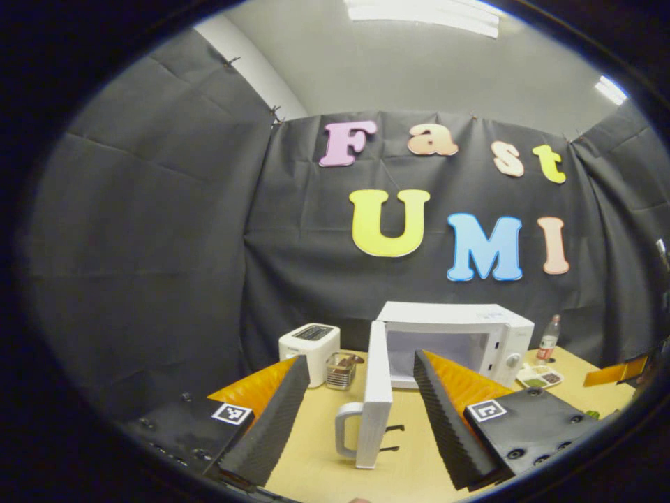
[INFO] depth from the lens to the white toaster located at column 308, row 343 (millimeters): 570
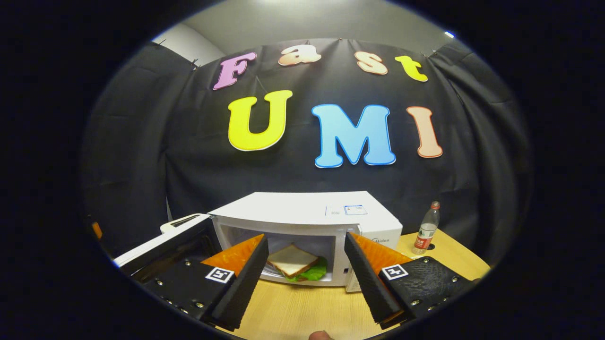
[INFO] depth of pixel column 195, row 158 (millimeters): 636
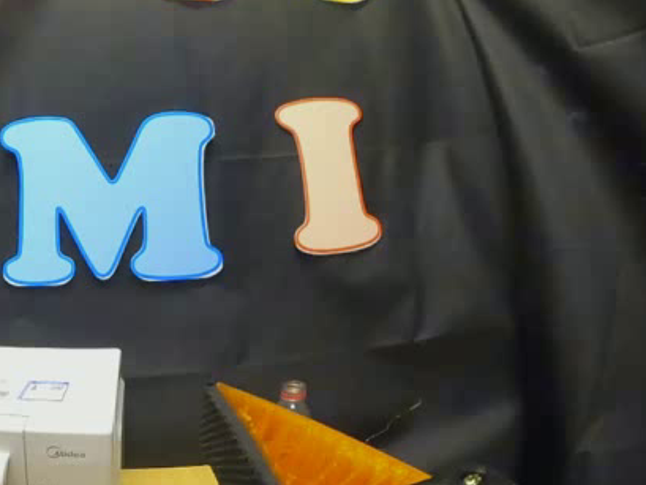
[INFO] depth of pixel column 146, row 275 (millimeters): 738
